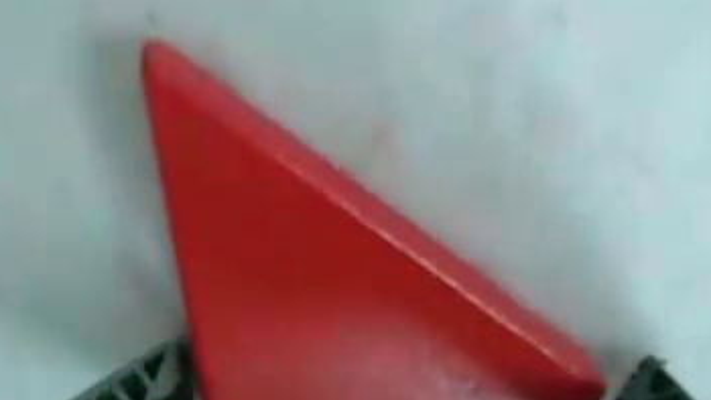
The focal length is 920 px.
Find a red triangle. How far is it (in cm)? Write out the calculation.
Location: (378, 386)
Edge pixels: (198, 361), (513, 301)
Span in pixels = sqrt((513 - 198)**2 + (361 - 301)**2) = 321 px
True span ~ 3.9 cm
Distance from the camera = focal length * true span / span in pixels = 920 * 3.9 / 321 = 11.2 cm
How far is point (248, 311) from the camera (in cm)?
10.9
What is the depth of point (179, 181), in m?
0.102
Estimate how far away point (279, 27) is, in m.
0.098
